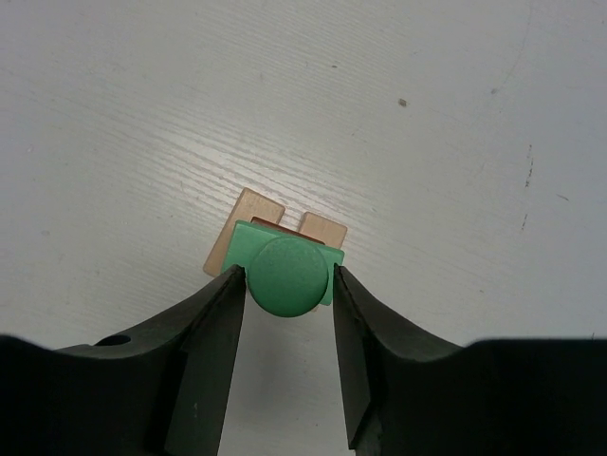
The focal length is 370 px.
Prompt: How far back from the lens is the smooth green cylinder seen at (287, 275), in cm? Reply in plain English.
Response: 13.6 centimeters, roughly.

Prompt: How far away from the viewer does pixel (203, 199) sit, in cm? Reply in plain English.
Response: Maybe 24.7 centimeters.

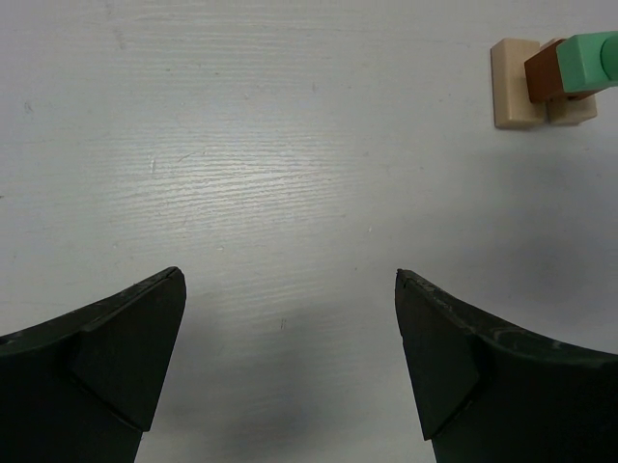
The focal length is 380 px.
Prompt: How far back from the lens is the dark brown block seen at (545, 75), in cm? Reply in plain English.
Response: 24.7 centimeters, roughly.

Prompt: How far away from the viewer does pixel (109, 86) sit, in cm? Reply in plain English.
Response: Maybe 21.9 centimeters.

